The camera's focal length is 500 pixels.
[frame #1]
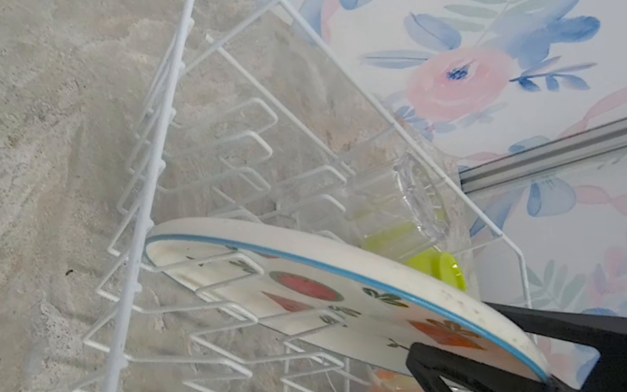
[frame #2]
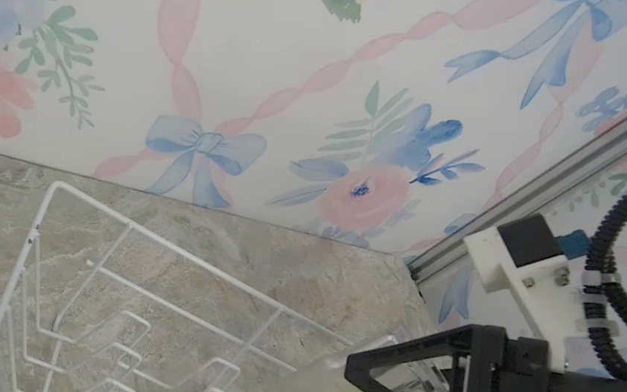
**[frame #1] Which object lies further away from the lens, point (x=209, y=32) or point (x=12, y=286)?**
point (x=209, y=32)

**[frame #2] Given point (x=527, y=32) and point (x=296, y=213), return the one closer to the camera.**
point (x=527, y=32)

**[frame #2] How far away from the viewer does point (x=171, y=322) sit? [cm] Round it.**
roughly 46 cm

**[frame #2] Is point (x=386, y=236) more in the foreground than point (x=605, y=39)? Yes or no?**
no

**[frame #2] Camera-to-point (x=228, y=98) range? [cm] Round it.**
roughly 51 cm

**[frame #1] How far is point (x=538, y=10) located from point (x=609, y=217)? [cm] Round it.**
roughly 34 cm

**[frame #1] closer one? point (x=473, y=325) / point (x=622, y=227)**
point (x=473, y=325)

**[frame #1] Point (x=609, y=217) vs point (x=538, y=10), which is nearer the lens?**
point (x=538, y=10)

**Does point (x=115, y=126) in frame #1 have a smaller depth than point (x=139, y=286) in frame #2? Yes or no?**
yes

